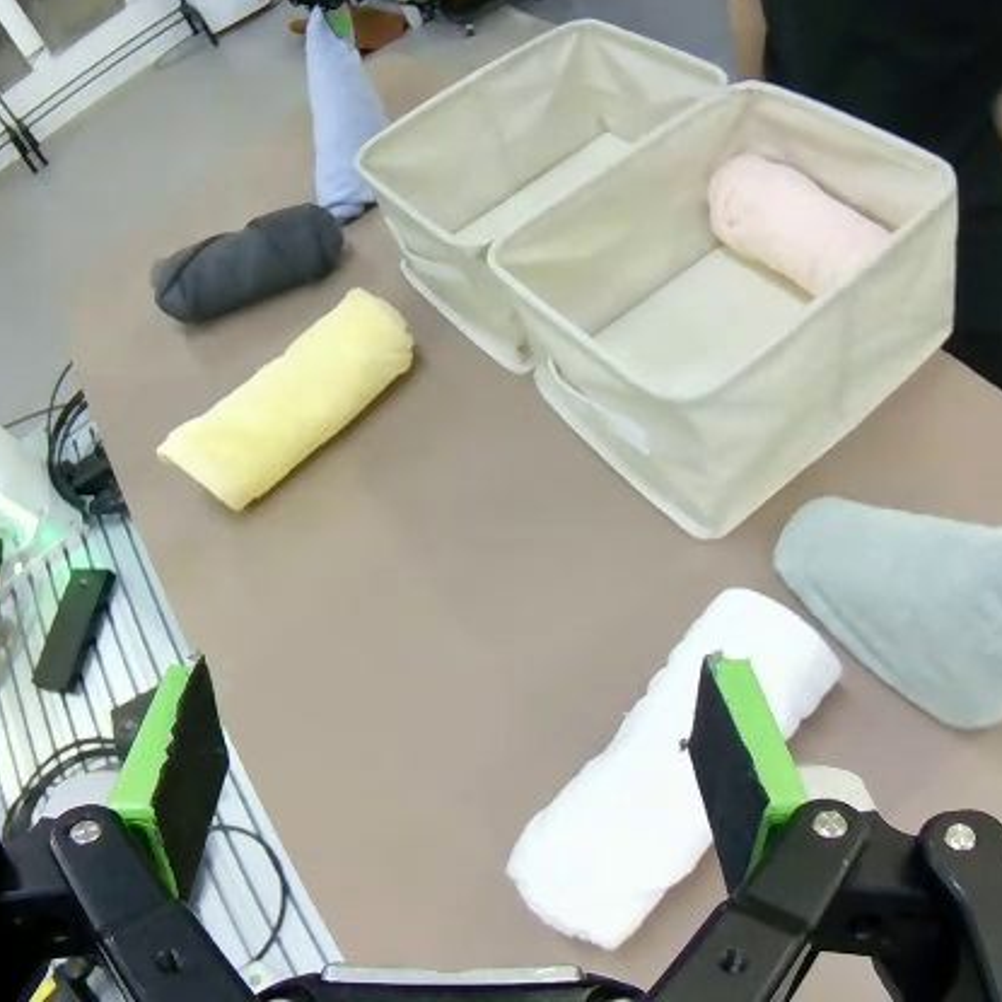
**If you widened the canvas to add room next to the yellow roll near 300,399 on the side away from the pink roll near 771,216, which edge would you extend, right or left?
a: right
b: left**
b

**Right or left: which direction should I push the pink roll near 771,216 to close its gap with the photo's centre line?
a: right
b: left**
b

